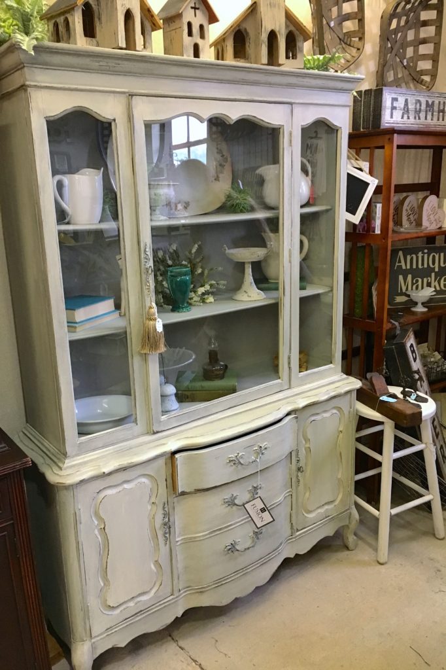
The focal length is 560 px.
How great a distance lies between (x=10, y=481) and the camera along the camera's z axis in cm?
139

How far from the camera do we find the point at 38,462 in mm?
1564

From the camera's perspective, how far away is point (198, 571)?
5.82ft

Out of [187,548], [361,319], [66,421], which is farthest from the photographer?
[361,319]

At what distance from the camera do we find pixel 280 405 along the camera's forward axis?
1.91m

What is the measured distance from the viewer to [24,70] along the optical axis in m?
1.26

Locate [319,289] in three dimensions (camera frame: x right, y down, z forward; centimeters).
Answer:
(35, -16, 203)

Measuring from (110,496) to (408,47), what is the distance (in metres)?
2.20

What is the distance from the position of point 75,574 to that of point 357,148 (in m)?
1.90

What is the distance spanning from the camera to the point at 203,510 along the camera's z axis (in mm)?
1737

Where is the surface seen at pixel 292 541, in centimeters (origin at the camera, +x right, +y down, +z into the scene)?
(25, 76, 204)

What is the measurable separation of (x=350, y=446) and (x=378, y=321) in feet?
1.79

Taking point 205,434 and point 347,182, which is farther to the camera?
point 347,182

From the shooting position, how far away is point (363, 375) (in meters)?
2.66

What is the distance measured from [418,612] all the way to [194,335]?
1.22m

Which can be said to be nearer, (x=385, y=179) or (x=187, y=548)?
(x=187, y=548)

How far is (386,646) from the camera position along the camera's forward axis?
178 centimetres

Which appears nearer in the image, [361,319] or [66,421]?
[66,421]

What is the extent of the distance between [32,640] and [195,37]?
169 cm

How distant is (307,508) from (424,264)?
4.22ft

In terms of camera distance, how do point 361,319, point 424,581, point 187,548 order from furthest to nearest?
point 361,319 → point 424,581 → point 187,548

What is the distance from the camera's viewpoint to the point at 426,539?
2.29 m

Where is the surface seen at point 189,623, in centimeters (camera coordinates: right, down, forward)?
(-11, 98, 189)
